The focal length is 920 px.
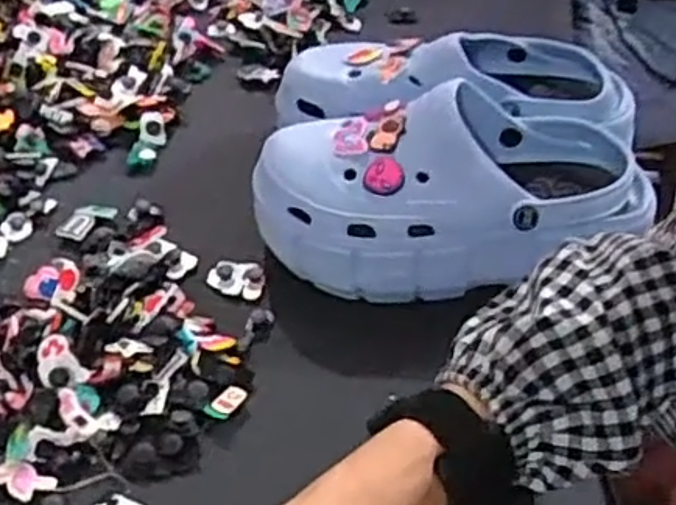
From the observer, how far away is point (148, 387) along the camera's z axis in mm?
536

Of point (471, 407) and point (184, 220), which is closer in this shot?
point (471, 407)

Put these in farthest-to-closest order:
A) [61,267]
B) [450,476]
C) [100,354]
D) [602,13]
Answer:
1. [602,13]
2. [61,267]
3. [100,354]
4. [450,476]

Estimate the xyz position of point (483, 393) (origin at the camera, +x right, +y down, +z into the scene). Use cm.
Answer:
(5.9, 5.7, 36.8)

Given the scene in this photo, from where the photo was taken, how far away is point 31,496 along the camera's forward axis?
497 millimetres

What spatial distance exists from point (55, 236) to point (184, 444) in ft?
0.69

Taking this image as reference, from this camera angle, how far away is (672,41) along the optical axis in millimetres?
1115

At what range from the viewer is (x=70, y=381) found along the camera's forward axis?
1.761 feet

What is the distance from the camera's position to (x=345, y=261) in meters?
0.58

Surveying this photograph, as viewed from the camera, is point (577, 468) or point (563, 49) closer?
point (577, 468)

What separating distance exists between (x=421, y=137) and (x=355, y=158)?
43 millimetres

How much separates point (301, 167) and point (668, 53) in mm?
710

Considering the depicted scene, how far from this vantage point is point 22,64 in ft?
2.56

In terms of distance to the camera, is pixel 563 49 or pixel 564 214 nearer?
pixel 564 214

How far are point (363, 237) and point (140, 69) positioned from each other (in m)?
0.30

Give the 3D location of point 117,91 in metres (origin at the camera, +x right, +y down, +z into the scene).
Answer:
(-0.179, -0.131, 0.755)

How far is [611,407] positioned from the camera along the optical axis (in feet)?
1.22

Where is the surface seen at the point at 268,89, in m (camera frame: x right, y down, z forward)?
(-0.059, -0.139, 0.789)

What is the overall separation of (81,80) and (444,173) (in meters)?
0.35

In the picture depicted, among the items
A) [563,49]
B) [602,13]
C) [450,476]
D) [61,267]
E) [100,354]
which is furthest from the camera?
[602,13]

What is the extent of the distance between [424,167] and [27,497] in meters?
0.30

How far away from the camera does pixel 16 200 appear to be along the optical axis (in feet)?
2.21

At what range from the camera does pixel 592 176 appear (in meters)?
0.61
